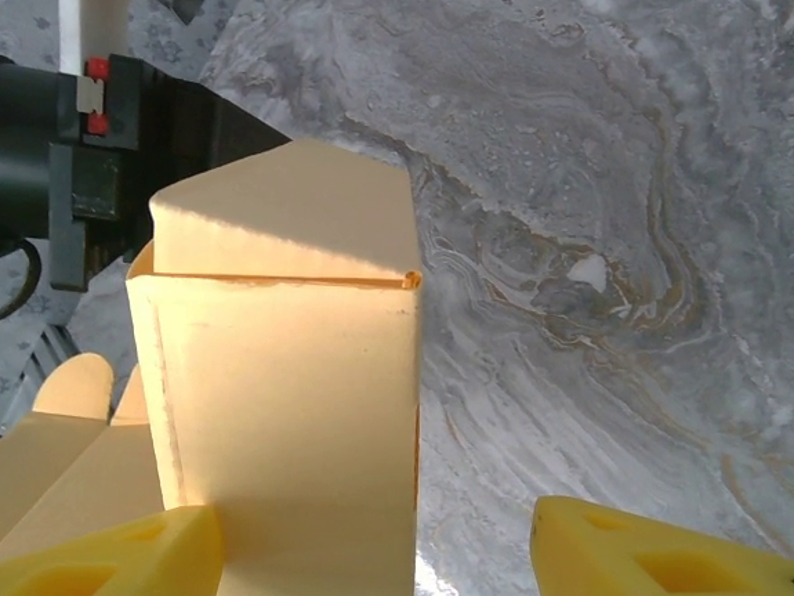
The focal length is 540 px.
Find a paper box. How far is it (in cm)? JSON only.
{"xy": [275, 286], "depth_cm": 7.4}
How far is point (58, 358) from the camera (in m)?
0.633
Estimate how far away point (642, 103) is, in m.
0.290
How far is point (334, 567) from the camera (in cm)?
9.3
